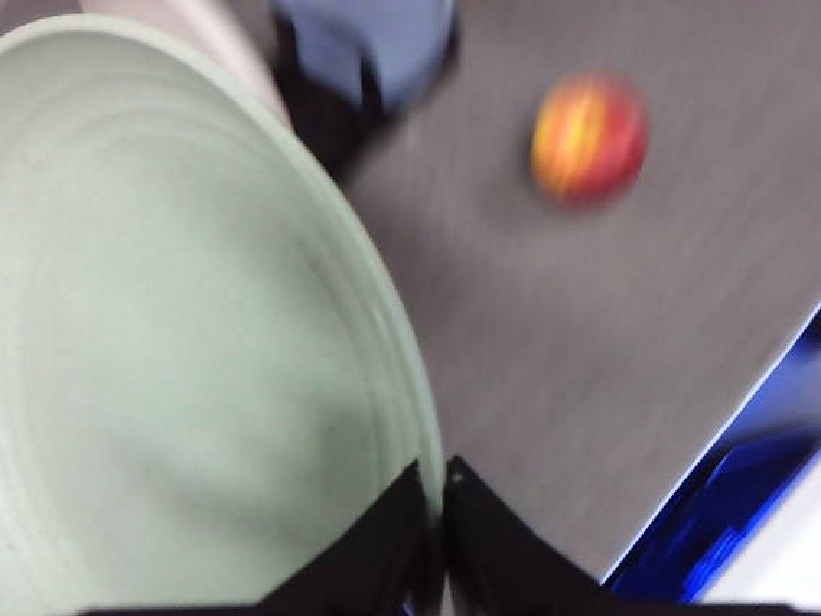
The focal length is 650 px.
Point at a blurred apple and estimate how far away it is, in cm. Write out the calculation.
Pixel: (587, 140)
Endpoints: (534, 130), (643, 152)
Apparent span = √((643 - 534)² + (152 - 130)²) = 111 px
Actual span ≈ 7.5 cm
Depth = focal length × actual span / apparent span = 650 × 7.5 / 111 = 43.9 cm
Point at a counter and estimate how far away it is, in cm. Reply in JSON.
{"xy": [544, 362], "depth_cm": 44.2}
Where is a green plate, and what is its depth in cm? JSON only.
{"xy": [168, 362], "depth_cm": 17.8}
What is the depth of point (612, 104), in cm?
44.7
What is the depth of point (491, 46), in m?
0.54
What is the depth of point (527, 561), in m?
0.09
